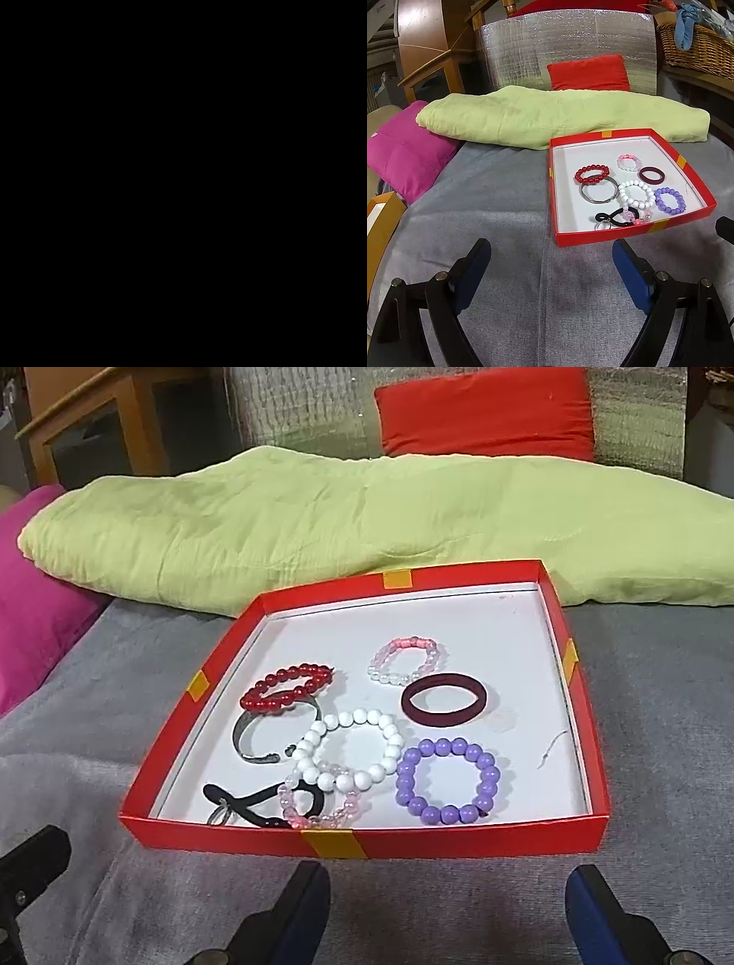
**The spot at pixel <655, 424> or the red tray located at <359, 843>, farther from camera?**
spot at pixel <655, 424>

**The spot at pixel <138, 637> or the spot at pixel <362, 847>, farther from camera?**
spot at pixel <138, 637>

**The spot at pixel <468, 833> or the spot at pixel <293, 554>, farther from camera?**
spot at pixel <293, 554>

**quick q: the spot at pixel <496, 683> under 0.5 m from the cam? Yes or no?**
yes

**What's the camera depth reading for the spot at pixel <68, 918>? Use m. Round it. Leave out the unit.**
0.21

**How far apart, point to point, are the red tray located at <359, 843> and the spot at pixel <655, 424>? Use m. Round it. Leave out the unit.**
0.93

